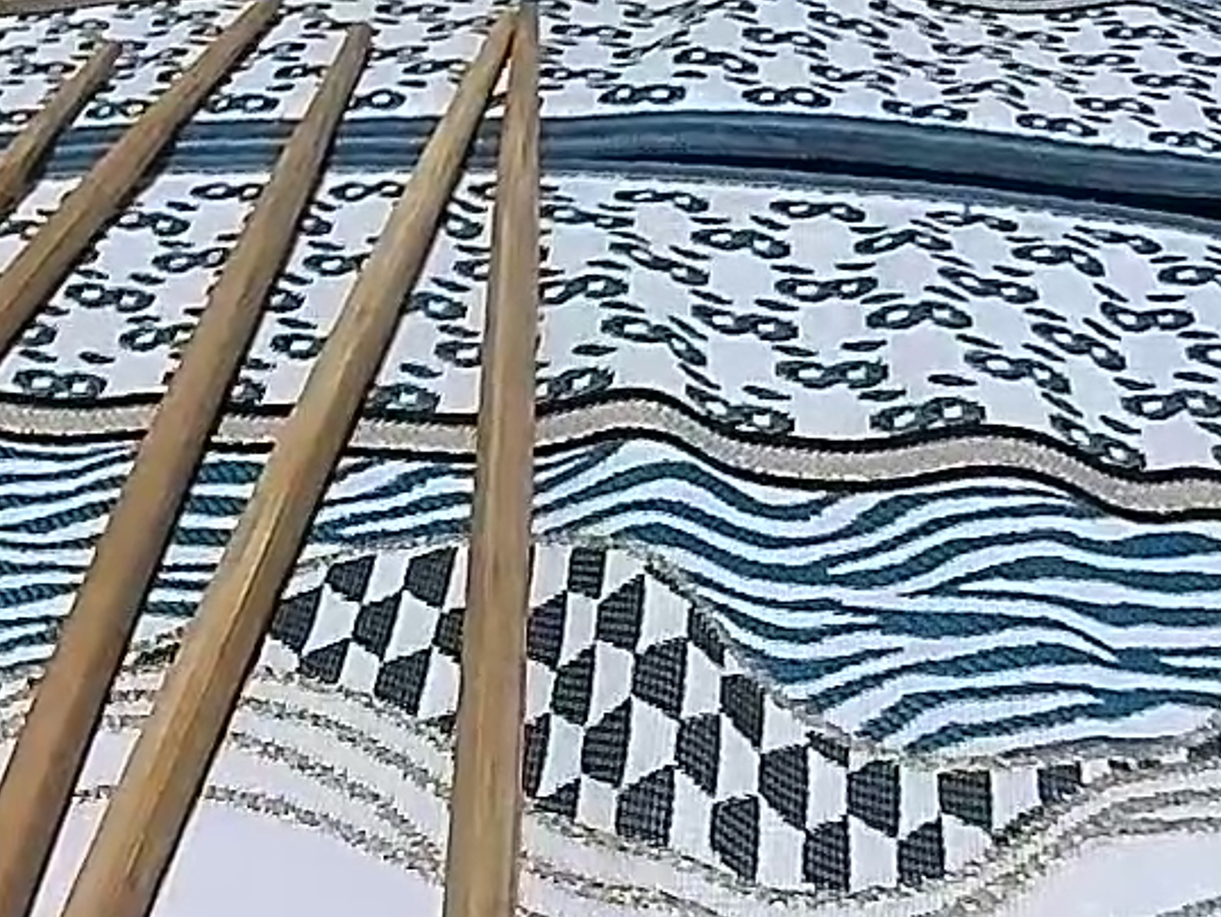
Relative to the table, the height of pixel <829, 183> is 0.0 cm.
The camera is 12.6 cm above the table.
